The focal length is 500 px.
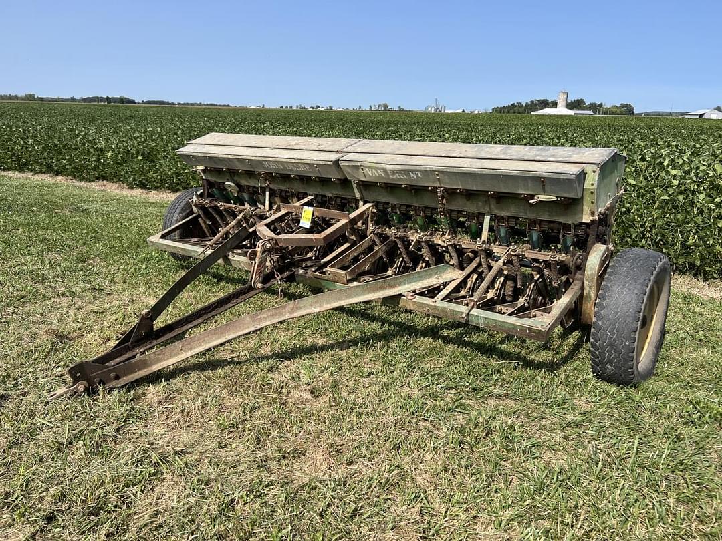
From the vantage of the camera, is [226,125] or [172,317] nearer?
[172,317]

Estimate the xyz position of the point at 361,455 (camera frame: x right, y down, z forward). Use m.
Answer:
(0.00, 1.02, 2.76)

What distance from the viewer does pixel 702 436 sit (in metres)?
2.90

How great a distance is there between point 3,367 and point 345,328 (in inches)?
98.7

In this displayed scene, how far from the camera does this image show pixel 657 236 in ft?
20.4

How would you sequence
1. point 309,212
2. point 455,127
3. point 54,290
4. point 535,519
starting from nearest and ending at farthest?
point 535,519 < point 309,212 < point 54,290 < point 455,127

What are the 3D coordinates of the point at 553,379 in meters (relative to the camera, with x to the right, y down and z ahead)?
(1.34, 0.76, 3.49)

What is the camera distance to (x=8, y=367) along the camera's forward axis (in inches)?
140

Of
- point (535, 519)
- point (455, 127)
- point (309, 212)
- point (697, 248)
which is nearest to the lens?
point (535, 519)

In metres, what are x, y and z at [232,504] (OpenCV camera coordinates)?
(-0.62, 1.13, 2.42)

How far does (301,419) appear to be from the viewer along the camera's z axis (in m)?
3.06

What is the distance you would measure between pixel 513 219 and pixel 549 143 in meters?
7.52

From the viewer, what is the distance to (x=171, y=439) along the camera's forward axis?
2.88 metres

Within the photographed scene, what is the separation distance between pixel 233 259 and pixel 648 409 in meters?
3.18

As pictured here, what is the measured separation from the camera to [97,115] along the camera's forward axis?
34.4m

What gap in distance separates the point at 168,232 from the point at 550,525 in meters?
4.04

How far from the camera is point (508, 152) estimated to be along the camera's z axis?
3.54 m

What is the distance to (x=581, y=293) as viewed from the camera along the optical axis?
3439 mm

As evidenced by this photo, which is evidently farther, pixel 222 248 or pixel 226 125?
pixel 226 125

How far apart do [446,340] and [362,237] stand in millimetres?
1109

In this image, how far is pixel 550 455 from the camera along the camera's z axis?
9.09 feet

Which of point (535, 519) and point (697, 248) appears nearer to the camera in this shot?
point (535, 519)

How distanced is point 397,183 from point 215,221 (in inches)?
97.3
